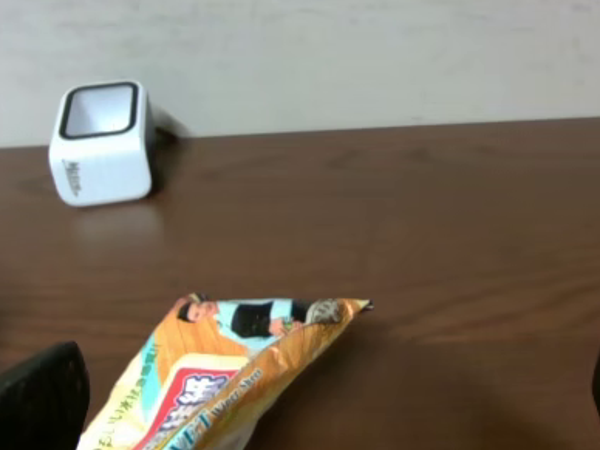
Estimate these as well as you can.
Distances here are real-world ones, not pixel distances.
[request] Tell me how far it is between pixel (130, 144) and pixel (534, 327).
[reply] Approx. 0.367 m
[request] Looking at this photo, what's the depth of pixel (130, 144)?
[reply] Approx. 0.466 m
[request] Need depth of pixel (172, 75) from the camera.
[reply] Approx. 0.577 m
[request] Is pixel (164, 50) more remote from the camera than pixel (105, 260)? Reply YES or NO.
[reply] YES
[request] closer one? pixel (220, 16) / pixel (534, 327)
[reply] Pixel (534, 327)
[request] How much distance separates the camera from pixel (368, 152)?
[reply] Approx. 0.542 m
